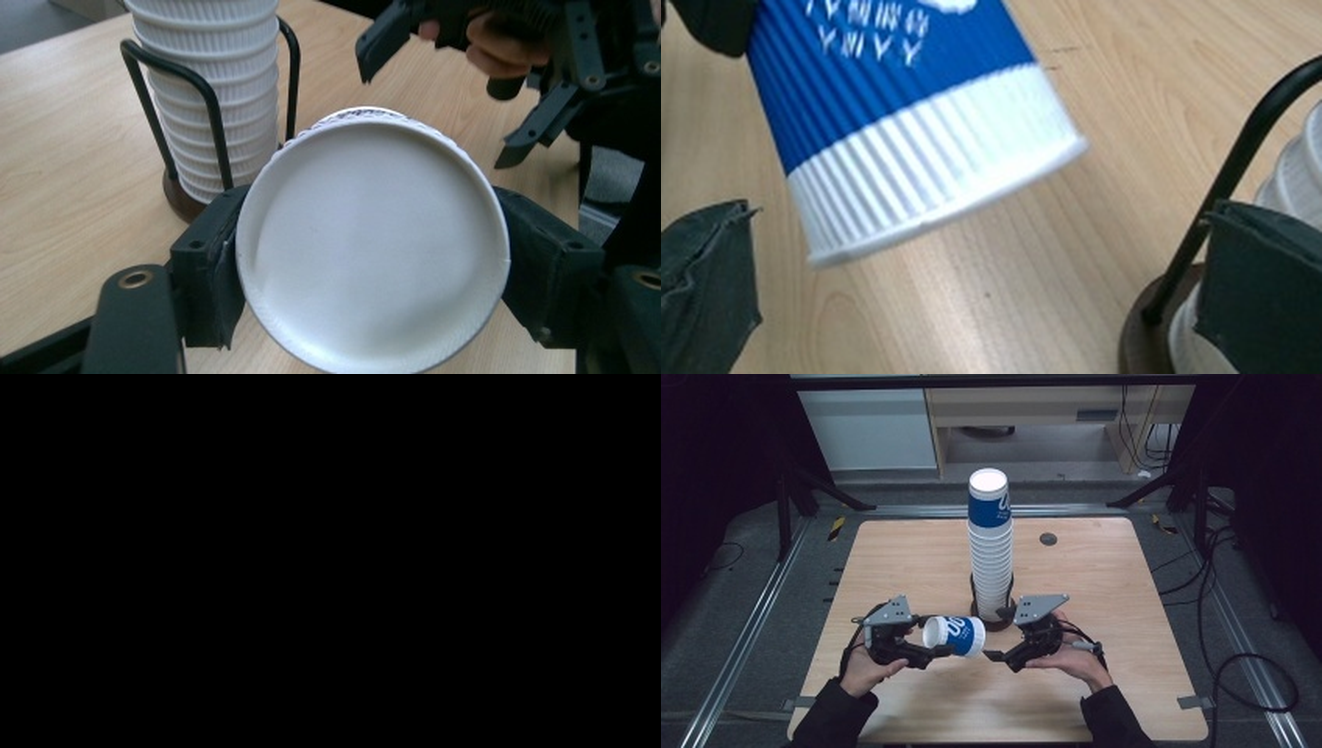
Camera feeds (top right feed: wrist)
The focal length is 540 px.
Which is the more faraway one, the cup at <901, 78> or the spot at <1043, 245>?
The spot at <1043, 245>
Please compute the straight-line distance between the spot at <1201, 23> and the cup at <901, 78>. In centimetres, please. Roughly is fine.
39 cm
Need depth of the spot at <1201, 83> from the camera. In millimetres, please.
381 mm
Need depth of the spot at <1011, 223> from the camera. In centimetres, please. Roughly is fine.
28 cm
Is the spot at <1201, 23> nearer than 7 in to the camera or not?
No
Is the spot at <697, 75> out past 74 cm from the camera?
No
